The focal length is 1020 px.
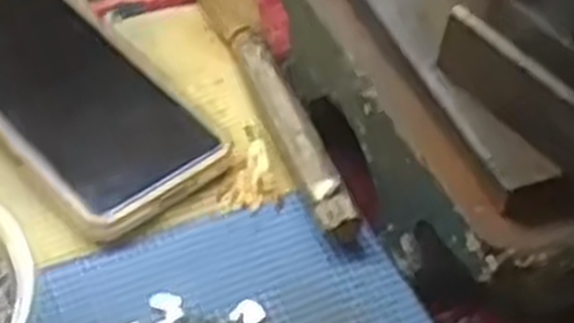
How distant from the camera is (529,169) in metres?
0.35

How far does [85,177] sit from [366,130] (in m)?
0.12

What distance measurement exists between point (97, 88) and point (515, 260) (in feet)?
0.68

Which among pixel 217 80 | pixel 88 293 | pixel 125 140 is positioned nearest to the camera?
pixel 88 293

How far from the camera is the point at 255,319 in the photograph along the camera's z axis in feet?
1.28

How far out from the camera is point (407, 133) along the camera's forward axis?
37.8 cm

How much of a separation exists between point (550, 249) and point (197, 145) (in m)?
0.16

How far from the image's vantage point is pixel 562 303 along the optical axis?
16.07 inches

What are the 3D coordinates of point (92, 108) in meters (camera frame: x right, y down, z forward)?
(-0.086, -0.023, 0.447)

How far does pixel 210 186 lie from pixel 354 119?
0.07 metres

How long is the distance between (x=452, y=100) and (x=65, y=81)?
183 mm

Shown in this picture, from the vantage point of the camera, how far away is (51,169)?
423 millimetres

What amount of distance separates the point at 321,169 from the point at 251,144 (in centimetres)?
4.0

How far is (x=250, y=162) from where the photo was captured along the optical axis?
1.449 feet

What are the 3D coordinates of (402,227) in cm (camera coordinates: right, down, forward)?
(4.6, 2.6, 40.3)

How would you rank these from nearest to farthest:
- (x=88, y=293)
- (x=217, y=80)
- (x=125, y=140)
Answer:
(x=88, y=293) → (x=125, y=140) → (x=217, y=80)

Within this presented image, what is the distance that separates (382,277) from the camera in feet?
1.35

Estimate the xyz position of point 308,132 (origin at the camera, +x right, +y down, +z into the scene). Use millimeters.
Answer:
(9, -13, 437)

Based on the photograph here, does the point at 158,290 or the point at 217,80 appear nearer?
the point at 158,290

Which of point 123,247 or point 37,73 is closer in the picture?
point 123,247

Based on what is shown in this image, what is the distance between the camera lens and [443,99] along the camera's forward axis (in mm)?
373

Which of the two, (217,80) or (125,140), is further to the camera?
(217,80)

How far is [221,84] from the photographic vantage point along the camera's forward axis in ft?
1.58
